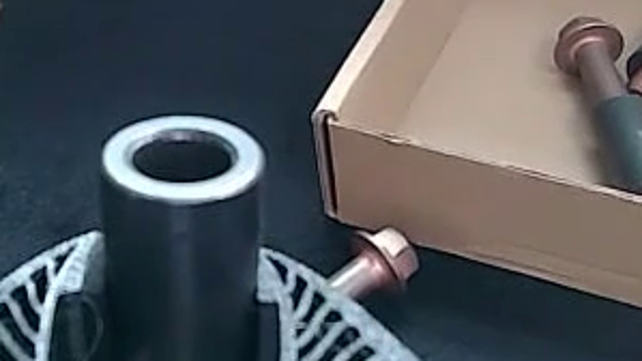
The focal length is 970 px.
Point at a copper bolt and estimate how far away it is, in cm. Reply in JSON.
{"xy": [383, 265], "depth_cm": 24.9}
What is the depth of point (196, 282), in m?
0.118
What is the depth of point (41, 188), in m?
0.310
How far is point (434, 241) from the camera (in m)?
0.262
